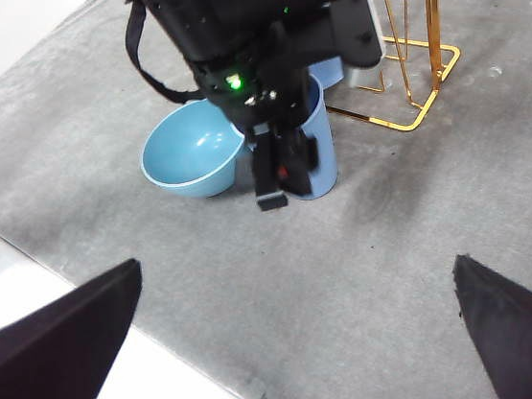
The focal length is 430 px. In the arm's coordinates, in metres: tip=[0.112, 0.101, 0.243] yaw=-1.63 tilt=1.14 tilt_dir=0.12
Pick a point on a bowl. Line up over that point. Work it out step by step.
Bowl: pixel (190, 151)
Going straight down, the gripper lands: below the picture
Error right in the picture ≈ -0.198 m
Error up in the picture ≈ 0.281 m
Picture right, in the arm's axes = (cos(yaw), sin(yaw)) = (cos(-1.63), sin(-1.63)) = (-0.059, -0.998)
Picture up, in the arm's axes = (-sin(yaw), cos(yaw)) = (0.998, -0.059)
Move = error right × picture right + error up × picture up = -0.198 × (-0.059, -0.998) + 0.281 × (0.998, -0.059) = (0.292, 0.181) m
New position = tip + move = (0.112, 0.101) + (0.292, 0.181) = (0.404, 0.282) m
Length of the move = √(0.292² + 0.181²) = 0.344 m
Lined up before moving (within 0.02 m)? 0.344 ≥ 0.02, so no
